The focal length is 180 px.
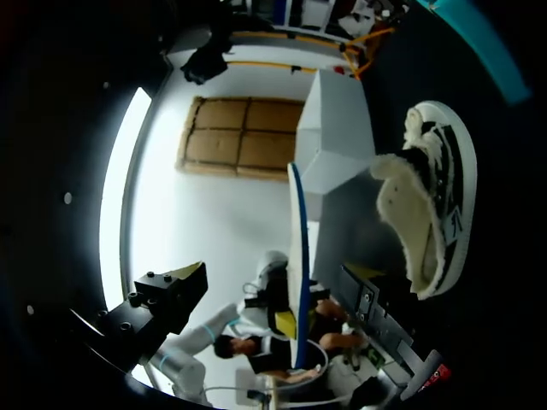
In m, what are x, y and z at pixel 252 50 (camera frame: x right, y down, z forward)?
(-0.231, -1.711, 1.516)

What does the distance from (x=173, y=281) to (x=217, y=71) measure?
5.091ft

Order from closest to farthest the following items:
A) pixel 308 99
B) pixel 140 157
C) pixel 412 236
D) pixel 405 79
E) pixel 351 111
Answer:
pixel 412 236 < pixel 405 79 < pixel 351 111 < pixel 308 99 < pixel 140 157

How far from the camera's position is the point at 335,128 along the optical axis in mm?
372

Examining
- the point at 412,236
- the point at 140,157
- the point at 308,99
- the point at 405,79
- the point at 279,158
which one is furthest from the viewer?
the point at 140,157

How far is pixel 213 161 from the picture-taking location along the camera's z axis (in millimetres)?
1503

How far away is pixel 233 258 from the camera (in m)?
1.55

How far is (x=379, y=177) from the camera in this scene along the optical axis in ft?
0.58

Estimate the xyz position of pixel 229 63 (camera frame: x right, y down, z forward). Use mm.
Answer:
(-357, -1137, 1141)

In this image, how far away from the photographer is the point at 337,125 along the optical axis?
375 mm

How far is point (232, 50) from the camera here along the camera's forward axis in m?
1.51

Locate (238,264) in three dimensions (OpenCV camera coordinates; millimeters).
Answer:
(-315, 566, 1551)

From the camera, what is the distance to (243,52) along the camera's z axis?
1.54 meters

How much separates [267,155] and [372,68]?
1.19m

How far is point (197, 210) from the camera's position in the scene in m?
1.59

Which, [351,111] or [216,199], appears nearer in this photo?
[351,111]

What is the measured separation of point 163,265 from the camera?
60.52 inches

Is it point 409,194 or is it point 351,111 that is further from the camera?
point 351,111

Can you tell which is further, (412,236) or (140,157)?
(140,157)

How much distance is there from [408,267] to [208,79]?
5.421 feet

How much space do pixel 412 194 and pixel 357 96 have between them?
0.36 m

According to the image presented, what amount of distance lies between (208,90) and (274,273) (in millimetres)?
2103

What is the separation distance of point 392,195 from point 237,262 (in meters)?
1.54
